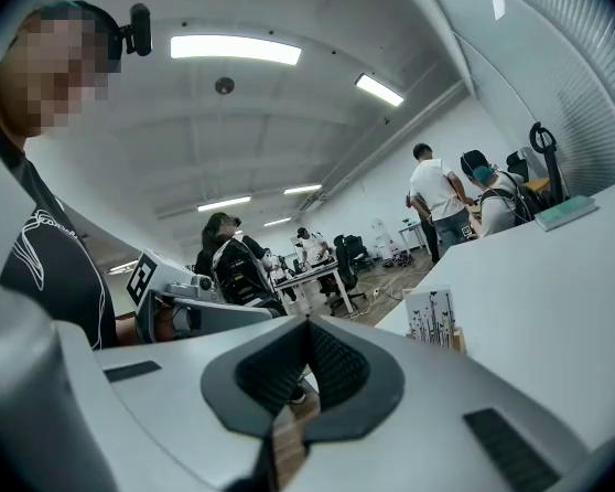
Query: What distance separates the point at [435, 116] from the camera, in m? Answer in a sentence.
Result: The point at [435, 116] sits about 2.61 m away.
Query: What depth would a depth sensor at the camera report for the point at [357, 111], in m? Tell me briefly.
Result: Roughly 3.25 m.
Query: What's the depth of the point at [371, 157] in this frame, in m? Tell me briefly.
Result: Maybe 3.91 m.
